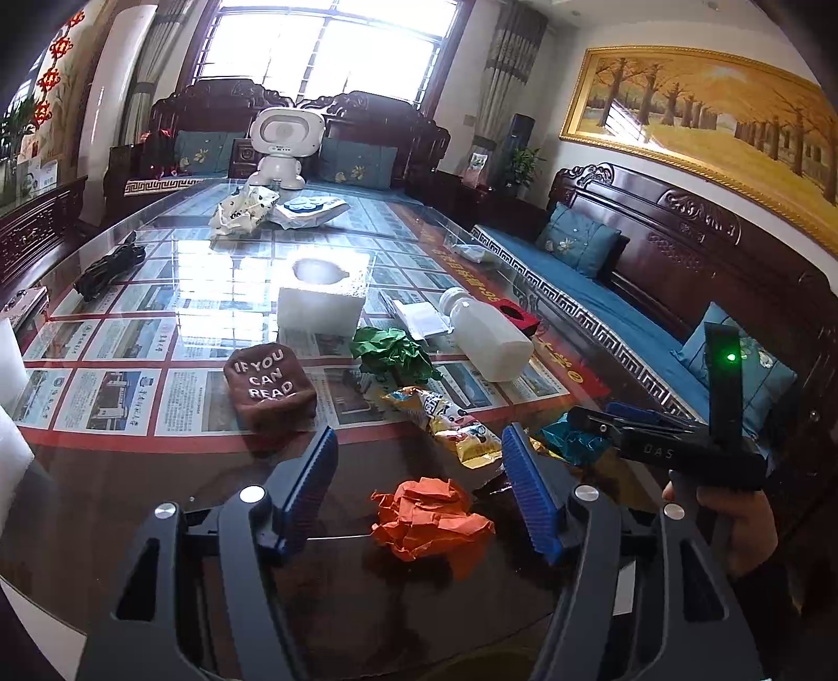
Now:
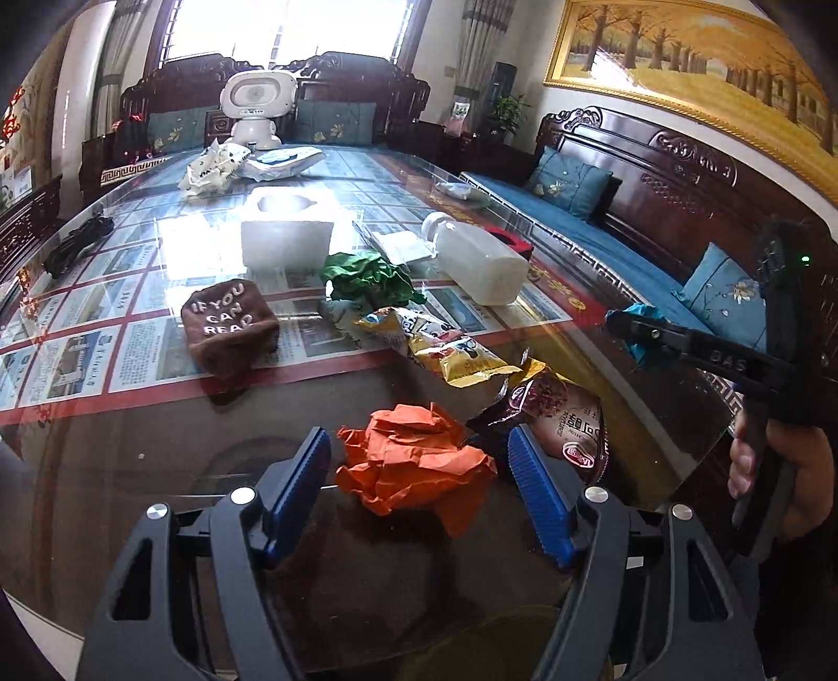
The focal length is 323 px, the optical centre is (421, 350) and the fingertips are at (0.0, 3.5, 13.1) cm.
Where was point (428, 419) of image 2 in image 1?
[445, 492]
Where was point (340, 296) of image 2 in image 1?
[368, 370]
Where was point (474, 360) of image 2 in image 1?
[483, 444]
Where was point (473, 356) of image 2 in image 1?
[482, 441]
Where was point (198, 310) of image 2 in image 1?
[240, 370]
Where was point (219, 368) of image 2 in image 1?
[263, 429]
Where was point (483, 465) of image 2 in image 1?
[486, 528]
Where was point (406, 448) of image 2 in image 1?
[428, 513]
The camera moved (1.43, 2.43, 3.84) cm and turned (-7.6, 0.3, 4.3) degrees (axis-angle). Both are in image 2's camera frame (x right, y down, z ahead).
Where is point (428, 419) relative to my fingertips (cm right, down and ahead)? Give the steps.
Match in image 1: (445, 492)
Lens distortion: too large to triangulate
Depth ~ 12.9 cm
Right of the camera = (x - centre x) * depth / focal length = (428 - 421) * 12.9 / 323 = 0.3 cm
Down from the camera = (y - centre y) * depth / focal length = (419 - 350) * 12.9 / 323 = 2.8 cm
From the fingertips = (right, down, depth) - fingertips = (0.3, 2.8, 12.9) - (0.0, 3.5, 13.1) = (0.3, -0.7, -0.2) cm
Would the fingertips close on that exact spot? yes
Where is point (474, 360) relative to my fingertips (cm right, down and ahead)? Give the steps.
Match in image 1: (483, 444)
Lens distortion: too large to triangulate
Depth ~ 15.7 cm
Right of the camera = (x - centre x) * depth / focal length = (474 - 421) * 15.7 / 323 = 2.6 cm
Down from the camera = (y - centre y) * depth / focal length = (360 - 350) * 15.7 / 323 = 0.5 cm
From the fingertips = (right, down, depth) - fingertips = (2.6, 0.5, 15.7) - (0.0, 3.5, 13.1) = (2.6, -3.0, 2.6) cm
Would the fingertips close on that exact spot? no
